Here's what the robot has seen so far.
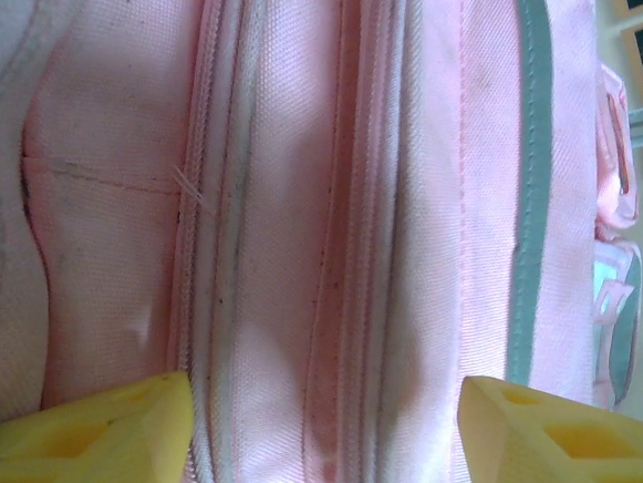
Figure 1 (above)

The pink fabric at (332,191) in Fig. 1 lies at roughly 10 centimetres from the camera.
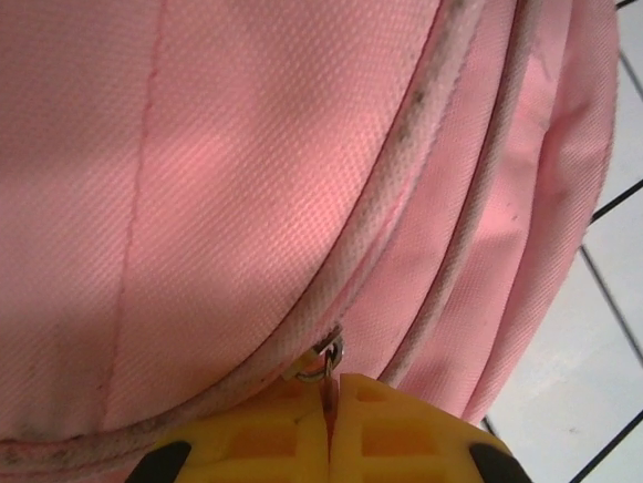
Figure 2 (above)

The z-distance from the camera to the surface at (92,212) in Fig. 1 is 8 centimetres.
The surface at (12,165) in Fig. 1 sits 7 centimetres from the camera.
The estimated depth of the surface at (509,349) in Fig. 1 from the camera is 13 centimetres.
